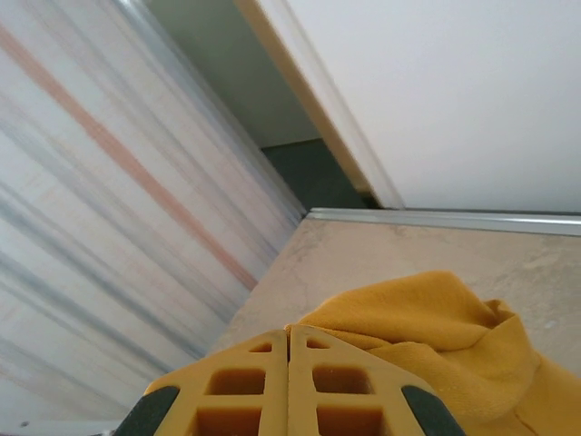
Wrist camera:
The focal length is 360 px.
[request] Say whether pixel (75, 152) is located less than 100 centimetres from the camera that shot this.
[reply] Yes.
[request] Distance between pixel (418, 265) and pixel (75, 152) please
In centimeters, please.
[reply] 71.2 centimetres.
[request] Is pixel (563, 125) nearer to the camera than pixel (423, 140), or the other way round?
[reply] Pixel (563, 125).
